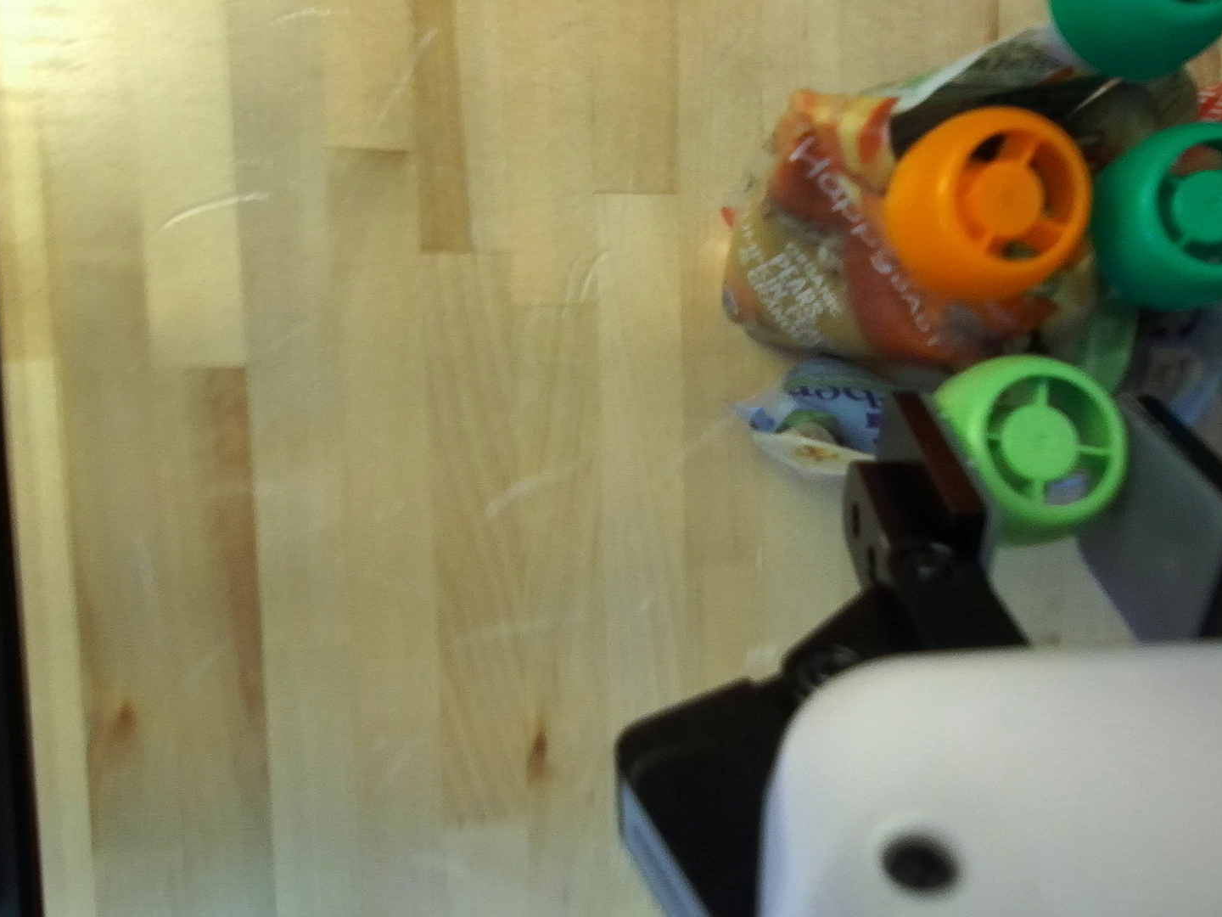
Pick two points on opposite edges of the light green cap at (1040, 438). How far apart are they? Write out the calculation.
Physical span ≈ 3.1 cm
Endpoints: (1000, 357), (1083, 523)
Span in pixels = √((1083 − 1000)² + (523 − 357)²) = 186 px
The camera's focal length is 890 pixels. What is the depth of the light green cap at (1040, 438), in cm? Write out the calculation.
Distance = focal length × physical span / span in pixels = 890 × 3.1 / 186 = 14.8 cm
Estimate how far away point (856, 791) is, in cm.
6.9
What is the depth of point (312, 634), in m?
0.296
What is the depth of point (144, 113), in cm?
27.6
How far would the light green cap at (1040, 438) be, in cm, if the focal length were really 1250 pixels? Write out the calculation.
Distance = focal length × physical span / span in pixels = 1250 × 3.1 / 186 = 20.8 cm
